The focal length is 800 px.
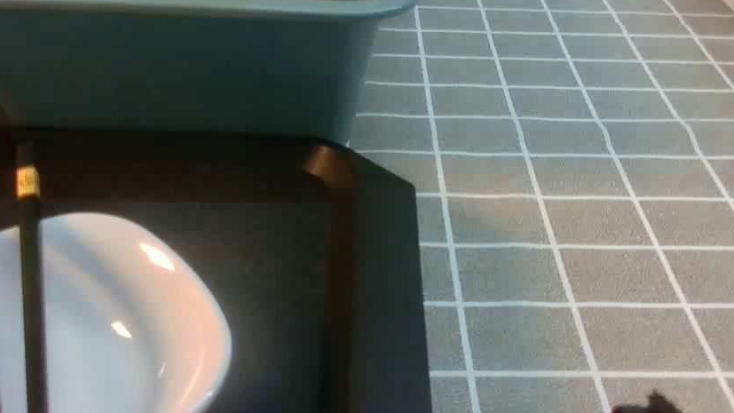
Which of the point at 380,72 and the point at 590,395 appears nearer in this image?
the point at 590,395

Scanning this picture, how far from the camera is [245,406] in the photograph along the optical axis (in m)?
0.29

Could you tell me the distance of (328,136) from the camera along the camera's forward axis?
0.43 metres

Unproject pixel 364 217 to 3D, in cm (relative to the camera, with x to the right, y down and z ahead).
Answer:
(-0.1, 0.5, 33.9)

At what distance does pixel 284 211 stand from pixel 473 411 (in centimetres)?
13.9

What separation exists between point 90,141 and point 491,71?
0.25 m

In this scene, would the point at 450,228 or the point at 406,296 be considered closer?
the point at 406,296

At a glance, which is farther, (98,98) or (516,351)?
(98,98)

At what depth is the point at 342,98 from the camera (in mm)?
411

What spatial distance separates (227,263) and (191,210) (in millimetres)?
44

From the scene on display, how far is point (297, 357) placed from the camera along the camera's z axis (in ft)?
1.02

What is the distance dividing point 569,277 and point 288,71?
0.543 ft

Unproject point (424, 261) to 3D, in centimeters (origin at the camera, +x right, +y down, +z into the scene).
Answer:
(2.7, 2.6, 37.4)

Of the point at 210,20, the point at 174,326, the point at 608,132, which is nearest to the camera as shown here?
the point at 174,326

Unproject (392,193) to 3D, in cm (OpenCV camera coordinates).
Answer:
(1.1, -0.6, 35.3)

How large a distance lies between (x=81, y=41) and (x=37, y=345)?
0.15 meters

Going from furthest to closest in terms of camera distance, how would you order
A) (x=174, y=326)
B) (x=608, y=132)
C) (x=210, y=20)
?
(x=608, y=132) → (x=210, y=20) → (x=174, y=326)

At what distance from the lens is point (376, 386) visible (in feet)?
0.86

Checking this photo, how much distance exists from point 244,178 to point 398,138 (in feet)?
0.32

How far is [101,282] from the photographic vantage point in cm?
30.7

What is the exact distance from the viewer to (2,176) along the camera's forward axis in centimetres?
40.7

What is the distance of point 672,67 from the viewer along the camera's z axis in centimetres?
54.6

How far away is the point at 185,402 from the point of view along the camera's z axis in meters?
0.26
